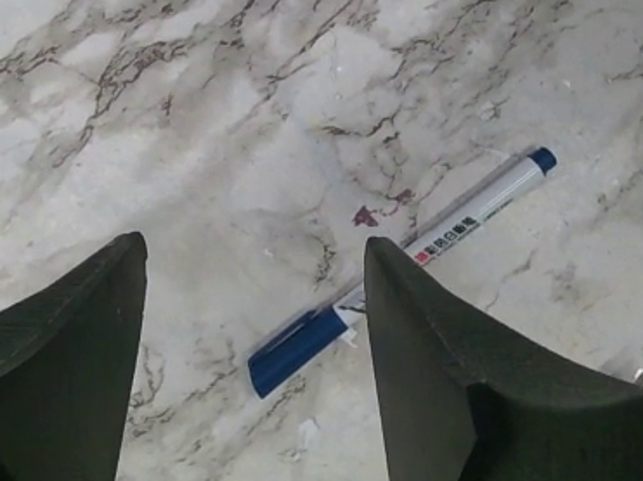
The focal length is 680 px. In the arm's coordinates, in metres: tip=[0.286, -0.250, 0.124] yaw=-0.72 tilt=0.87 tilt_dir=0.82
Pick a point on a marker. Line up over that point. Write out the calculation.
Marker: pixel (474, 210)
Spot straight below the gripper: (254, 215)
Error right in the picture ≈ 0.083 m
Error up in the picture ≈ 0.002 m
Picture right, in the arm's axes = (cos(yaw), sin(yaw)) = (cos(-0.72), sin(-0.72)) = (0.752, -0.659)
Picture up, in the arm's axes = (-sin(yaw), cos(yaw)) = (0.659, 0.752)
Move = error right × picture right + error up × picture up = 0.083 × (0.752, -0.659) + 0.002 × (0.659, 0.752) = (0.064, -0.053) m
Target = tip + move = (0.286, -0.250) + (0.064, -0.053) = (0.350, -0.303) m
Distance to move = √(0.064² + (-0.053)²) = 0.083 m
Lined up already (within 0.02 m)? 0.083 ≥ 0.02, so no
